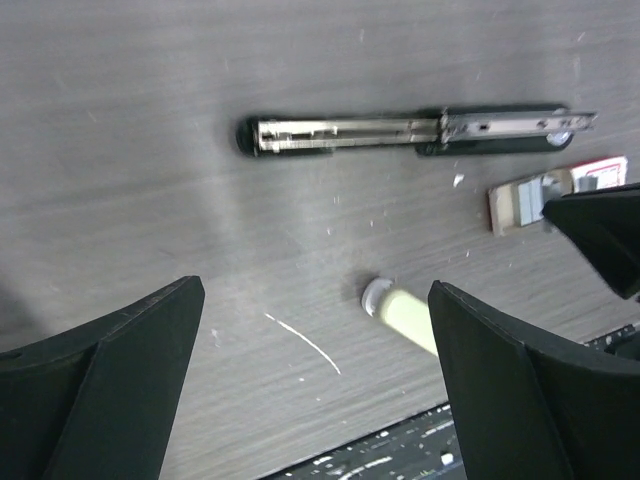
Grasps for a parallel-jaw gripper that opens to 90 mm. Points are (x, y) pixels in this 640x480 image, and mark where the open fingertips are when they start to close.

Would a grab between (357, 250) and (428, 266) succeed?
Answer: No

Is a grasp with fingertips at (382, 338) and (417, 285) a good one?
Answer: Yes

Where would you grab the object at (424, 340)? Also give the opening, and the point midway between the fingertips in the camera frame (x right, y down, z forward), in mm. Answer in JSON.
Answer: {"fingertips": [[376, 335], [410, 278]], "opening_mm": 49, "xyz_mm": [55, 49, 295]}

